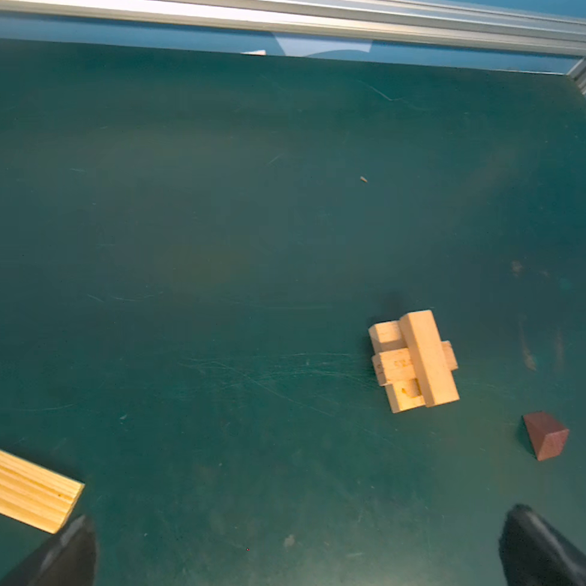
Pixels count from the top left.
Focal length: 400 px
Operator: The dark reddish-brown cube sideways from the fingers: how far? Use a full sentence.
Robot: The TCP must translate sideways to align with the dark reddish-brown cube, by 23.8 cm to the right.
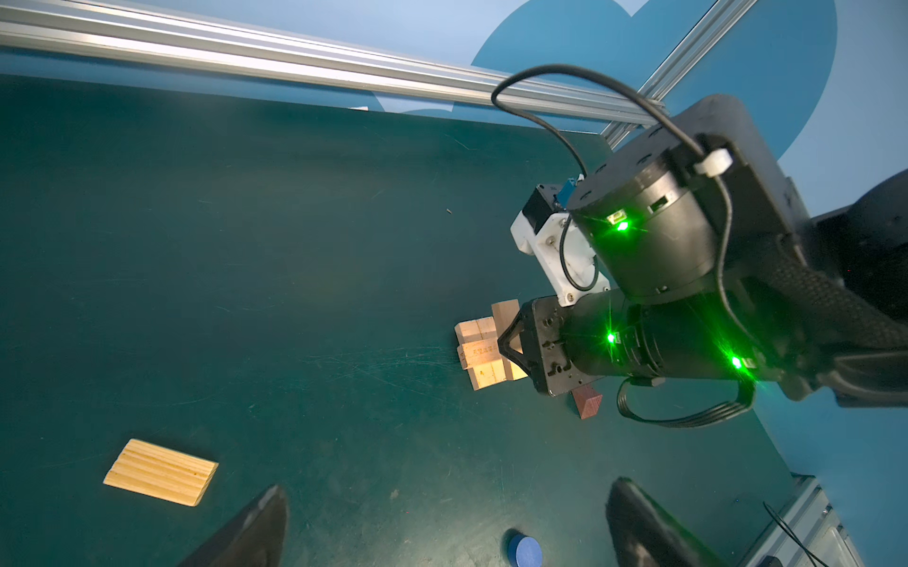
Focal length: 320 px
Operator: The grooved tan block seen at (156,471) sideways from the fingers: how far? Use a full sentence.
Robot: The TCP must translate sideways to align with the grooved tan block seen at (156,471), by 21.2 cm to the left.
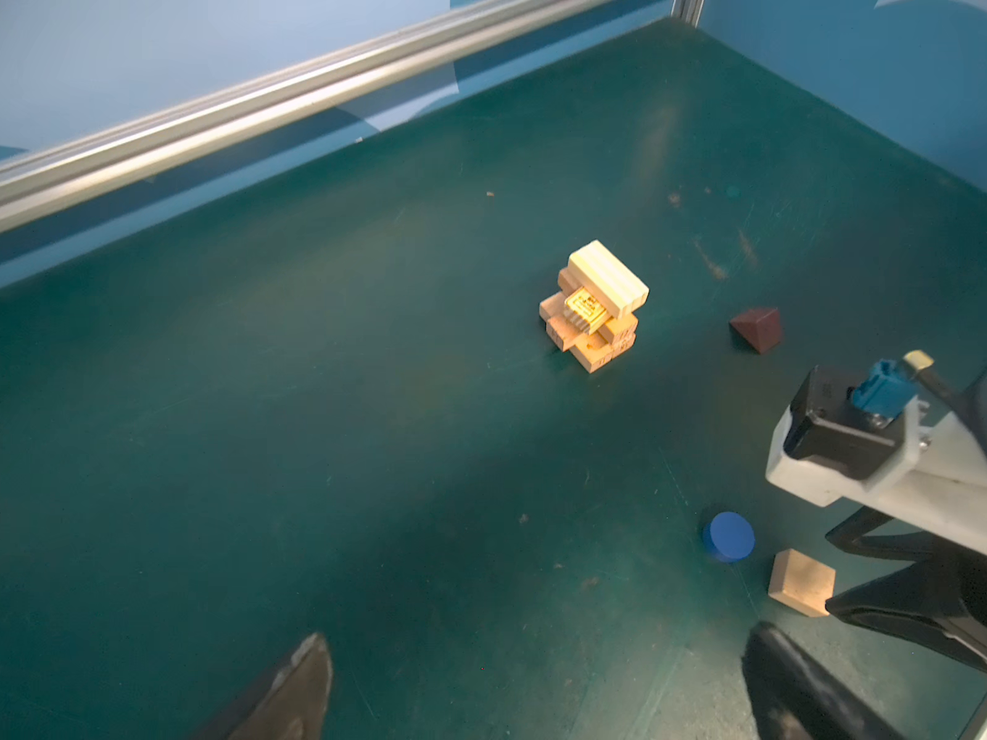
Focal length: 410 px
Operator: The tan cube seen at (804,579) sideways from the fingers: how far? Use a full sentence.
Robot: The TCP must translate sideways to align with the tan cube seen at (804,579), by 17.8 cm to the right.
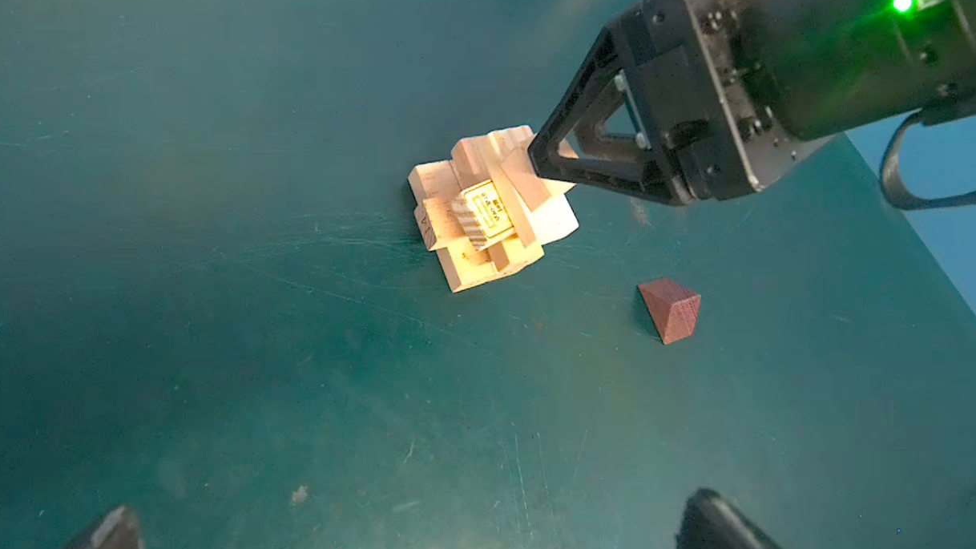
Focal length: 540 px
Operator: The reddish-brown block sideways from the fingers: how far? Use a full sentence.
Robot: The TCP must translate sideways to align with the reddish-brown block, by 17.6 cm to the right.
